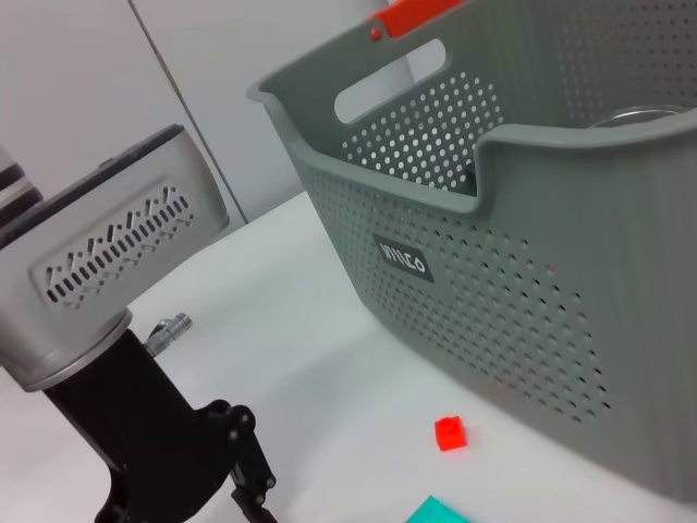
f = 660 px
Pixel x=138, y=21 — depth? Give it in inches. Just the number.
27
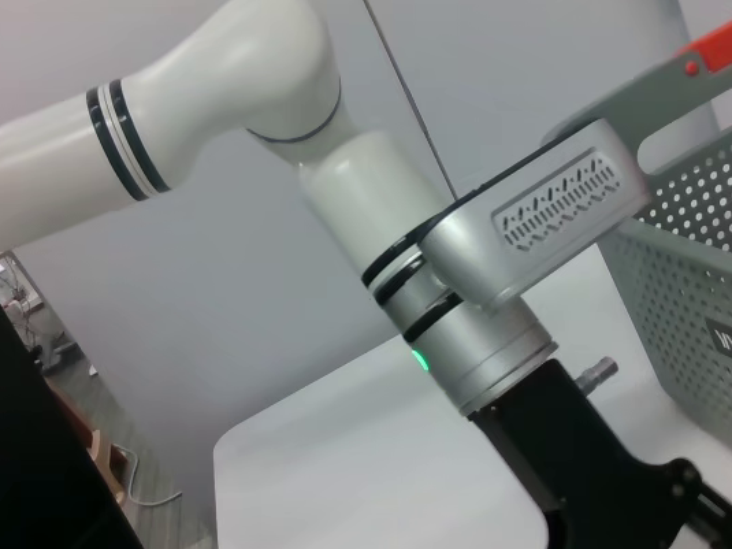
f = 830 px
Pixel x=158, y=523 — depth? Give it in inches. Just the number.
89
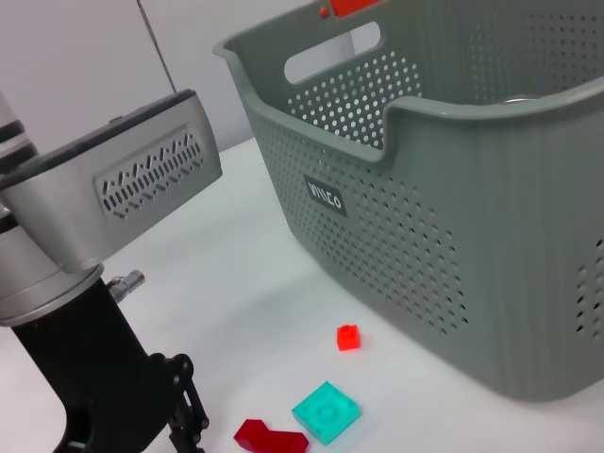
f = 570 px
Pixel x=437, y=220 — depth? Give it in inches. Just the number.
12
